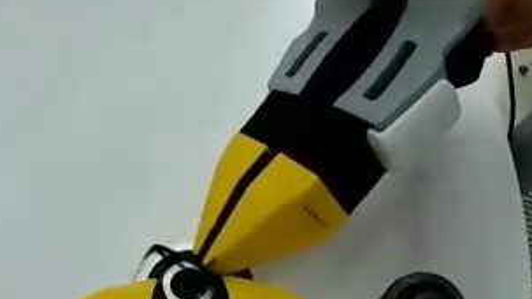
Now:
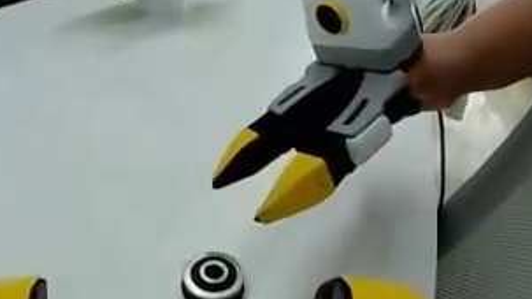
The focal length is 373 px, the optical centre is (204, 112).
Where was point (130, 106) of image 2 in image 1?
[75, 23]
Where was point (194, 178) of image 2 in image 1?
[157, 112]
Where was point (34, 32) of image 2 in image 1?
out of view
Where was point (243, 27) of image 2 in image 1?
out of view
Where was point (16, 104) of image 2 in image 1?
out of view
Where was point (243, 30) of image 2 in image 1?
out of view
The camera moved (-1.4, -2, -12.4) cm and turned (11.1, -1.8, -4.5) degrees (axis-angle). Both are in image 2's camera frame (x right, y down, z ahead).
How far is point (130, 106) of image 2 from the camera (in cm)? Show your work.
In image 1: (75, 23)
Lens distortion: too large to triangulate
Depth ≈ 47.9 cm
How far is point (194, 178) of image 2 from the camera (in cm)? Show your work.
In image 1: (157, 112)
Lens distortion: small
Without the rotation = (157, 112) rotated by (-11.1, 1.8, 4.5) degrees = (165, 182)
Parallax in x = 165 - 194 = -29 px
Pixels from centre = 165 - 204 = -39 px
Depth = (focal length × move right - pixels from centre × move ahead) / parallax = (373 × (-1.4) - (-39) × (-12.4)) / (-29) = (-522.2 - 483.6) / (-29) = -1005.8 / (-29) = 34.7 cm
